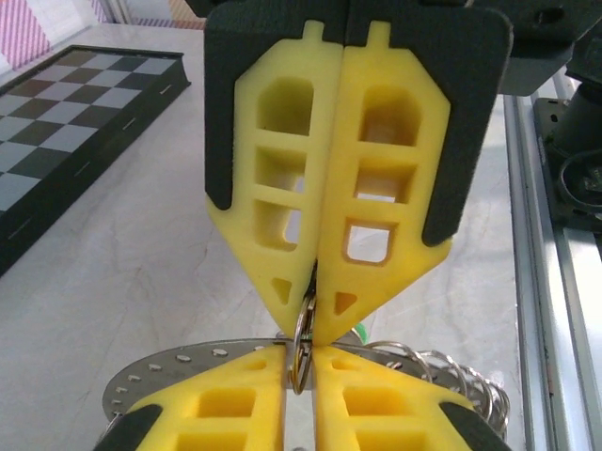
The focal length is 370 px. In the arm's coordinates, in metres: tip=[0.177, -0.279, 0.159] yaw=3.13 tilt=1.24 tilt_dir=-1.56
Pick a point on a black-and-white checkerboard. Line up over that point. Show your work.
Black-and-white checkerboard: at (51, 113)
Where the gripper would land: (298, 366)
Gap right in the image: about -0.268 m
Gap up in the image: about 0.325 m
Image right, in the arm's axes = (cos(yaw), sin(yaw)) = (cos(3.13), sin(3.13)) = (-1.000, 0.012)
Image up, in the arm's axes = (-sin(yaw), cos(yaw)) = (-0.012, -1.000)
Move = gap right * image right + gap up * image up = -0.268 * (-1.000, 0.012) + 0.325 * (-0.012, -1.000) = (0.264, -0.328) m
Target = tip + move = (0.177, -0.279) + (0.264, -0.328) = (0.441, -0.607) m
Distance to move = sqrt(0.264^2 + (-0.328)^2) = 0.421 m
Lined up already (within 0.02 m)? 0.421 >= 0.02, so no
